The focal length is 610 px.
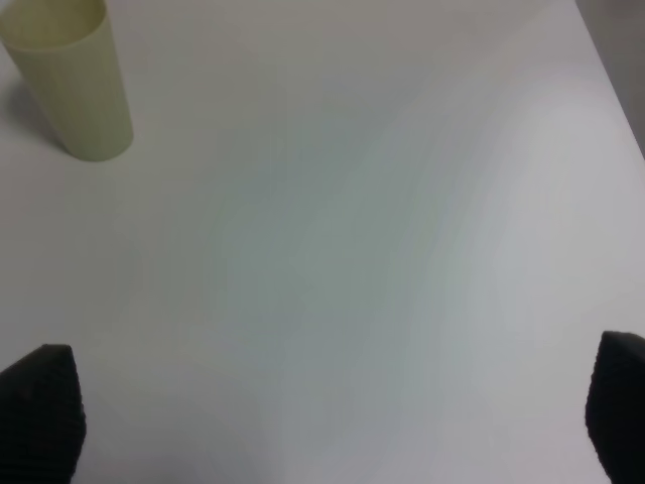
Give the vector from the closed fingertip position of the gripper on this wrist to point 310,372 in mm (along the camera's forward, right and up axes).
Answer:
(262, -11, -51)

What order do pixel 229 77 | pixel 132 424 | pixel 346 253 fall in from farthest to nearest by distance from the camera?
1. pixel 229 77
2. pixel 346 253
3. pixel 132 424

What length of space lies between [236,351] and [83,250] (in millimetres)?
132

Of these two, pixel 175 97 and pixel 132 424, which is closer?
pixel 132 424

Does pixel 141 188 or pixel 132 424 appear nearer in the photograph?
pixel 132 424

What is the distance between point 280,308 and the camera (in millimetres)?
409

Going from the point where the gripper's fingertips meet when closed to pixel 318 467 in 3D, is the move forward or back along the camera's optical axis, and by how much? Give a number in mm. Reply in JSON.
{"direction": "forward", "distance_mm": 228}

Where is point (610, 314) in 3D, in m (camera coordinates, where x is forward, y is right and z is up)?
(0.429, 0.197, -0.049)

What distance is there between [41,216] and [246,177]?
0.148 meters

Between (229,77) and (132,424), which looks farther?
(229,77)

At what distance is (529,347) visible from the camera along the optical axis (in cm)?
40.7

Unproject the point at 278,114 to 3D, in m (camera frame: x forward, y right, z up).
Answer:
(0.526, -0.039, 0.110)

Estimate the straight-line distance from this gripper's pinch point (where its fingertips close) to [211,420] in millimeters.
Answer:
259

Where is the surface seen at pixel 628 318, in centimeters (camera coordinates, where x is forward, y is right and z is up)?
(42.8, 20.9, -5.2)

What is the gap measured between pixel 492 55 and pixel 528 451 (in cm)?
39.0

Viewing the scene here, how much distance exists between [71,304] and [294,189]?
17.9cm

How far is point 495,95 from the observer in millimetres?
567

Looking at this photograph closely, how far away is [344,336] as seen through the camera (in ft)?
1.313

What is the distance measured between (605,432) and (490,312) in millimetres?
309

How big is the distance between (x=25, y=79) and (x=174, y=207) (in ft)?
0.414

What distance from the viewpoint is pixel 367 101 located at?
0.547 metres

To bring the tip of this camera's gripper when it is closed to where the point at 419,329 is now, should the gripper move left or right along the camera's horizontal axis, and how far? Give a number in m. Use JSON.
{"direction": "right", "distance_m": 0.061}

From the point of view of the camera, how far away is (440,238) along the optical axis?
45.8cm

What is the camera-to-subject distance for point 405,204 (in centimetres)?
47.6

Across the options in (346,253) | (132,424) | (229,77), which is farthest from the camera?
(229,77)

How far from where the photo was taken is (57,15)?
16.65 inches

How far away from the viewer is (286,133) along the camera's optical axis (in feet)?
1.684
